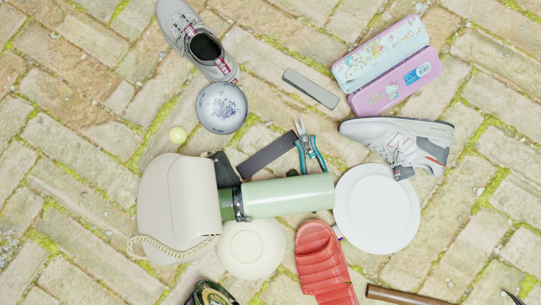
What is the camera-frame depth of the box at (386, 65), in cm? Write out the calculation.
Edges: (342, 90), (429, 36)
True size across the view ≈ 21.4 cm
Size in the image = sqrt((429 - 342)^2 + (90 - 36)^2) = 102 px
Focal length ≈ 390 px
Distance = focal length * true size / size in the image = 390 * 21.4 / 102 = 81.8 cm
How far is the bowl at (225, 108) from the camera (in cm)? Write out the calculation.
Edges: (195, 108), (248, 108)
True size across the view ≈ 11.5 cm
Size in the image = 248 - 195 = 53 px
Distance = focal length * true size / size in the image = 390 * 11.5 / 53 = 84.6 cm
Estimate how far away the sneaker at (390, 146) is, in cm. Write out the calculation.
Edges: (338, 131), (452, 141)
True size across the view ≈ 23.4 cm
Size in the image = sqrt((452 - 338)^2 + (141 - 131)^2) = 114 px
Distance = focal length * true size / size in the image = 390 * 23.4 / 114 = 80.1 cm
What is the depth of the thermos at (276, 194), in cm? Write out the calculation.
Edges: (219, 205), (334, 190)
True size across the view ≈ 23.0 cm
Size in the image = sqrt((334 - 219)^2 + (205 - 190)^2) = 116 px
Distance = focal length * true size / size in the image = 390 * 23.0 / 116 = 77.3 cm
